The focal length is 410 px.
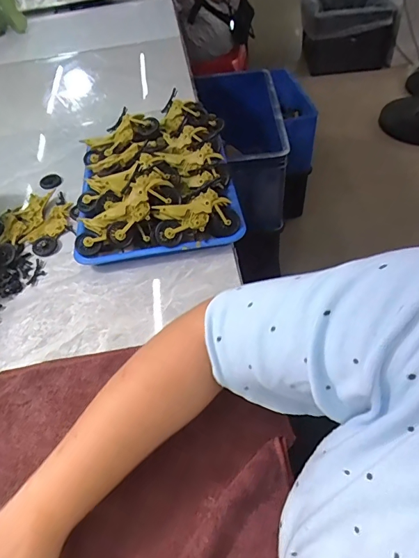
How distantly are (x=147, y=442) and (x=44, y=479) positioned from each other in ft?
0.281

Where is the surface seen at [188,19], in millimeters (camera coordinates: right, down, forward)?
(-92, -1163, 1843)

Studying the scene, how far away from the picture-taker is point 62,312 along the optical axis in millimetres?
567

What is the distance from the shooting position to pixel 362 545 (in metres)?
0.253

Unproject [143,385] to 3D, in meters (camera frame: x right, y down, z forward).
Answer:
(-0.057, 0.091, 0.352)

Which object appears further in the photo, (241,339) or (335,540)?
(241,339)

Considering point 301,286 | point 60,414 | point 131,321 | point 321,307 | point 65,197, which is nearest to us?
point 321,307

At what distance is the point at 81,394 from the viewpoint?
47.2 centimetres

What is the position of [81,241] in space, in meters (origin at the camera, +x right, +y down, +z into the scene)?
(-0.187, -0.055, 0.601)

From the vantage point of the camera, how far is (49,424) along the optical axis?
1.499 feet

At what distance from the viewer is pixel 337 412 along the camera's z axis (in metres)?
0.312

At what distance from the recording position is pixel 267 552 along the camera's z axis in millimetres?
357

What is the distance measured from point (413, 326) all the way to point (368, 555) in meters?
0.143

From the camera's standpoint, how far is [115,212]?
584 mm

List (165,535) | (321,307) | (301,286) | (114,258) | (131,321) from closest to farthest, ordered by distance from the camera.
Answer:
(321,307), (301,286), (165,535), (131,321), (114,258)

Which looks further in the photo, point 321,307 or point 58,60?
point 58,60

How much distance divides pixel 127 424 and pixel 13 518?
0.355 feet

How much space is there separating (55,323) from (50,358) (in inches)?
2.14

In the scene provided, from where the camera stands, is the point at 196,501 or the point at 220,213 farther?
the point at 220,213

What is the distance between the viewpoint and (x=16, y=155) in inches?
33.74

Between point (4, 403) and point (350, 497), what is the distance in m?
0.387

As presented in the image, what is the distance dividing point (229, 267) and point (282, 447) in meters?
0.267

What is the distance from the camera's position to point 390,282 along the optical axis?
0.242m
